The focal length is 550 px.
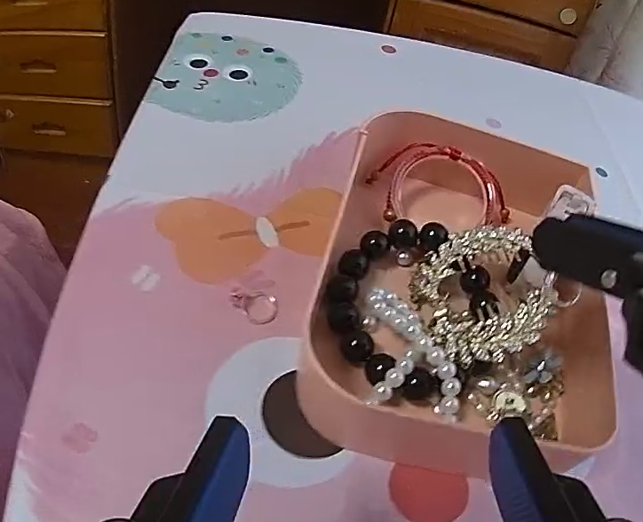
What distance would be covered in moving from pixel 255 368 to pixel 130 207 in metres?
0.117

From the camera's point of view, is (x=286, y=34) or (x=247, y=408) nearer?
(x=247, y=408)

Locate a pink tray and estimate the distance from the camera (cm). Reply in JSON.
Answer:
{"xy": [590, 377], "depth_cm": 21.2}

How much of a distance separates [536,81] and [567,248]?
0.347m

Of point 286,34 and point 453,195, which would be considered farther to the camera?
point 286,34

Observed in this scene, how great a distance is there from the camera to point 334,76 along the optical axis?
390mm

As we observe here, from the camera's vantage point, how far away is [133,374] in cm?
22.2

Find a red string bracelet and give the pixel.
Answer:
(438,169)

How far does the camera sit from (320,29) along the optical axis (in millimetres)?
437

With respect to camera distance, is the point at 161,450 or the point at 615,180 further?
the point at 615,180

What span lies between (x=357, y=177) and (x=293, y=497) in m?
0.153

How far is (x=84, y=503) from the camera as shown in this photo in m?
0.183

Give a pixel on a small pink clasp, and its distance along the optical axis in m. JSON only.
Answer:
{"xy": [257, 305], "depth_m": 0.254}

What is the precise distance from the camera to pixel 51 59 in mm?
936

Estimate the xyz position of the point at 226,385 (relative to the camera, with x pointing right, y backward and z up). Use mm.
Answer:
(-41, -225, -52)

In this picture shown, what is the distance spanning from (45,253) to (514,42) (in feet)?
2.637

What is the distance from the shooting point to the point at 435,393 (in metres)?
0.226

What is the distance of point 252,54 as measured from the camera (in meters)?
0.397

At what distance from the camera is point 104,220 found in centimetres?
27.3

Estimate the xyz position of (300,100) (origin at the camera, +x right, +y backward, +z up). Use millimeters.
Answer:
(-15, -365, 110)

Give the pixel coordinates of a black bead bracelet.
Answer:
(348, 288)
